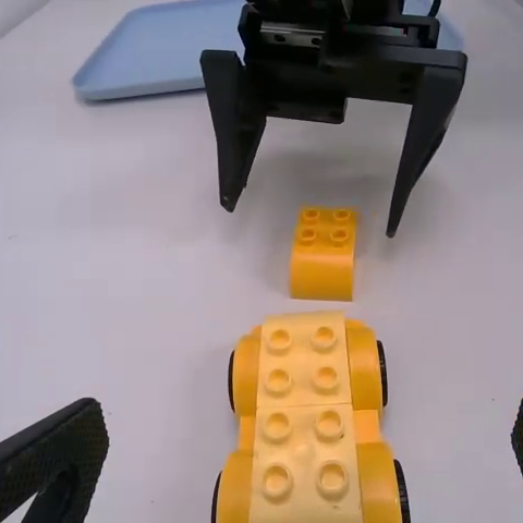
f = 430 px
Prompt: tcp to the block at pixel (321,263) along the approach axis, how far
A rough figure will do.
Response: Around 12 centimetres to go.

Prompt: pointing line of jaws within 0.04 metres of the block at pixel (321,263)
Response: Yes.

